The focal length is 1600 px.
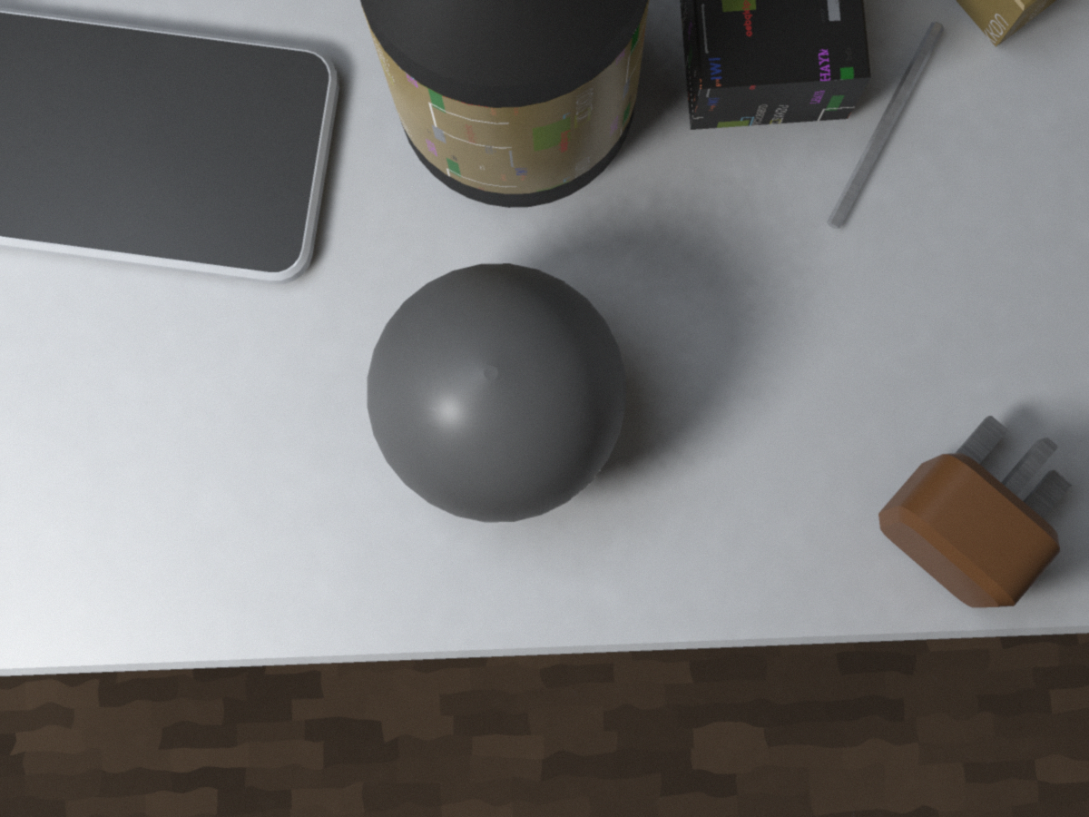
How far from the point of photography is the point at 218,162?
1.463 ft

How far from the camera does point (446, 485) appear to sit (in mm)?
389

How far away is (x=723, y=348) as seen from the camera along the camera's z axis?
0.445 meters

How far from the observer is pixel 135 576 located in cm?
43.9

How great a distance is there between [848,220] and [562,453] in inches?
4.78

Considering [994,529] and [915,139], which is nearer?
[994,529]

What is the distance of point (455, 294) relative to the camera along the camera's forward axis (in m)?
0.389

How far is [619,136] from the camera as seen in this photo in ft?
1.431

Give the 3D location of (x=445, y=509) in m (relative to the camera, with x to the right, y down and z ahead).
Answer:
(-0.025, 0.026, 0.403)

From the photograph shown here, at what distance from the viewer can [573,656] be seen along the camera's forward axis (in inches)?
50.82

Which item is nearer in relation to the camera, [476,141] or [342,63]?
[476,141]

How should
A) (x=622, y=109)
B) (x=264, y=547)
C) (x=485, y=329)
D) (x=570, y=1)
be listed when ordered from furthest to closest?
1. (x=264, y=547)
2. (x=622, y=109)
3. (x=485, y=329)
4. (x=570, y=1)

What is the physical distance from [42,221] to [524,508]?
0.163 metres

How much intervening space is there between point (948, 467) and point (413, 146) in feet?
0.559

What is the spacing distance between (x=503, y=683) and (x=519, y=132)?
95.2 centimetres

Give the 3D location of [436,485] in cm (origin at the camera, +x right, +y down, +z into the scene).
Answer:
(-2.7, 1.9, 39.1)

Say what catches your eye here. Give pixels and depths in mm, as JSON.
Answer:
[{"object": "ball", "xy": [496, 392], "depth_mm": 377}]

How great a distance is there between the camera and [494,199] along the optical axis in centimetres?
44.5
